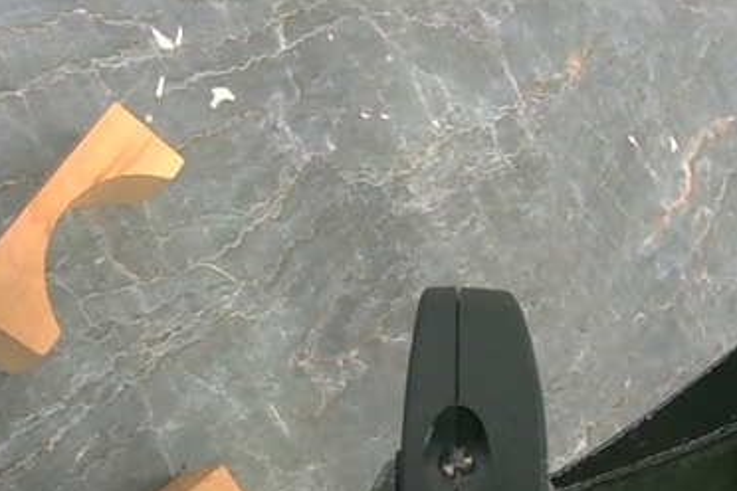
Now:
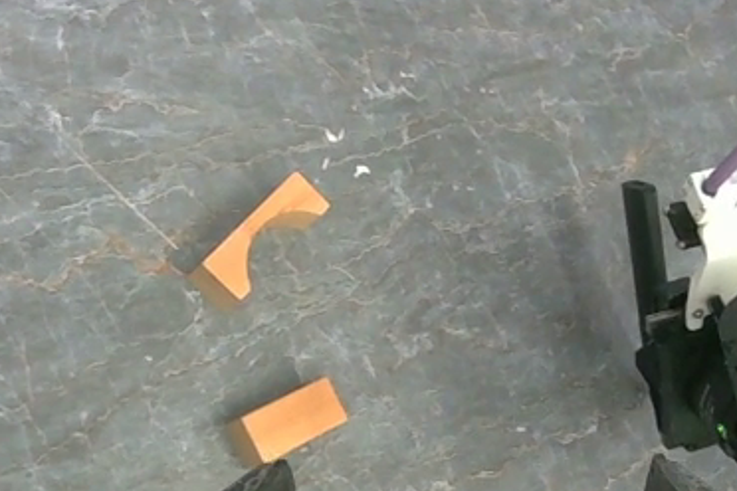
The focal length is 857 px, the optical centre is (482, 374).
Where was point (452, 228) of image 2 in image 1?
[369, 180]
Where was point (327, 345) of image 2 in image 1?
[208, 398]
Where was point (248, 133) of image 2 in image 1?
[12, 37]
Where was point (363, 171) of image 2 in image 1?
[224, 96]
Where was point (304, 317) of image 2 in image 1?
[161, 358]
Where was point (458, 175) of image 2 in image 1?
[366, 96]
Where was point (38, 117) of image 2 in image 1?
out of view
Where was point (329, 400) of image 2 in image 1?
out of view
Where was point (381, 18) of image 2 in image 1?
out of view
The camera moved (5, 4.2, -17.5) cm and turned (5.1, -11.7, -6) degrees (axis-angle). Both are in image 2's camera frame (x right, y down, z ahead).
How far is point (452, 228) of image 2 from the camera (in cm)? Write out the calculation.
Match in image 1: (369, 180)
Lens distortion: small
Without the rotation = (369, 180) rotated by (-5.1, 11.7, 6) degrees = (561, 258)
Parallax in x = 561 - 452 = 109 px
Pixels from centre = 561 - 482 = 79 px
Depth = (focal length × move right - pixels from centre × move ahead) / parallax = (857 × 5 - 79 × (-17.5)) / 109 = (4285 - (-1382.5)) / 109 = 5667.5 / 109 = 52.0 cm
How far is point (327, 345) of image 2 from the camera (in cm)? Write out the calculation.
Match in image 1: (208, 398)
Lens distortion: small
Without the rotation = (208, 398) rotated by (-5.1, 11.7, 6) degrees = (386, 453)
Parallax in y = 453 - 345 = 108 px
Pixels from centre = 453 - 374 = 79 px
Depth = (focal length × move down - pixels from centre × move ahead) / parallax = (857 × 4.2 - 79 × (-17.5)) / 108 = (3599.4 - (-1382.5)) / 108 = 4981.9 / 108 = 46.1 cm
